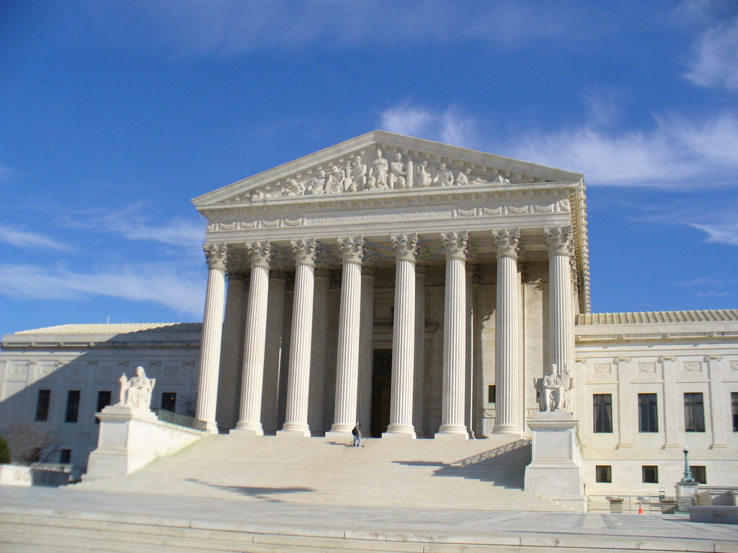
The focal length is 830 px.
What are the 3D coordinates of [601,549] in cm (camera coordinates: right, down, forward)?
(404, 474, 1439)

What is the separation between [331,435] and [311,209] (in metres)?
12.1

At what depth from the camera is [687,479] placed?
38688 mm

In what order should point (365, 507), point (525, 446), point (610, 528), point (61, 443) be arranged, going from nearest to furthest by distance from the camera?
point (610, 528), point (365, 507), point (525, 446), point (61, 443)

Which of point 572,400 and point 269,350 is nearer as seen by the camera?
point 572,400

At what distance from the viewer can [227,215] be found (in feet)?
151

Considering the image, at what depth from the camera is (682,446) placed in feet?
140

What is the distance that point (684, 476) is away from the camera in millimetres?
39344

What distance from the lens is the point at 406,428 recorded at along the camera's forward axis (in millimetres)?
40375

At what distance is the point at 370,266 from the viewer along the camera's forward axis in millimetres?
46719

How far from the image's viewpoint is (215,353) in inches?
1753

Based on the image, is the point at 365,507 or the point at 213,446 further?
the point at 213,446

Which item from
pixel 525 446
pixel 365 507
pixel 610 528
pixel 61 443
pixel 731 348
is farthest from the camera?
pixel 61 443

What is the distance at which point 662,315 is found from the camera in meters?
49.7

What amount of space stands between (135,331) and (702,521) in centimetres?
4376

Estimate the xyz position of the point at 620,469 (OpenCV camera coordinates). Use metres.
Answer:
(13.13, 10.09, 43.19)

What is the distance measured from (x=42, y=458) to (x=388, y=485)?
30612mm

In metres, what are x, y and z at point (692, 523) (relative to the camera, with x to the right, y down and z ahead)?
(8.63, 6.59, 22.06)

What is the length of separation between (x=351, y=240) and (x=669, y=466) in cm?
2011

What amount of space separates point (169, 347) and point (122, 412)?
19875mm

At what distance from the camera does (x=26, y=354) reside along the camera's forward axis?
5866 cm

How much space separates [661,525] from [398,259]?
79.6 ft
